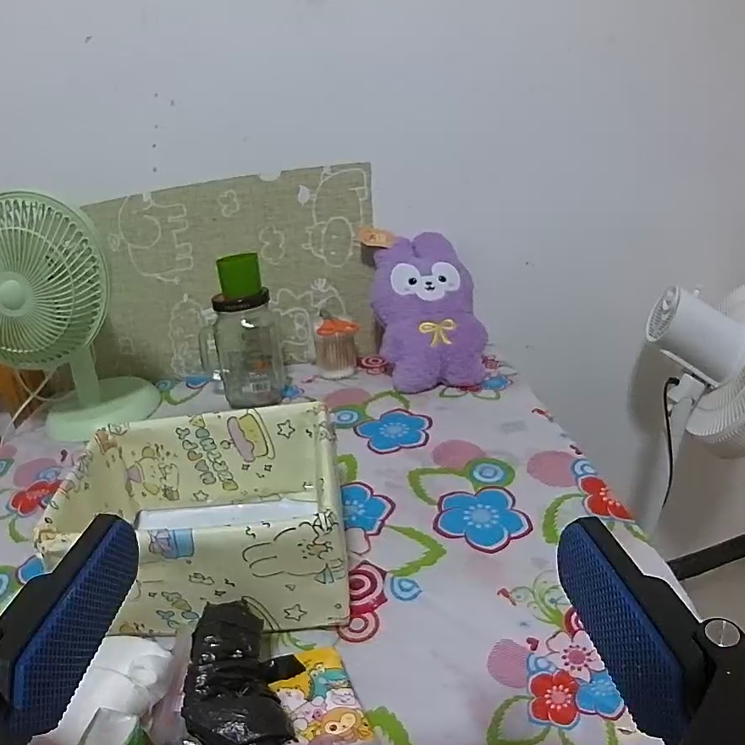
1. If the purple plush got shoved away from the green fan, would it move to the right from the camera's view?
yes
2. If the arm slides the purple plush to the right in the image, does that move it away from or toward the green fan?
away from
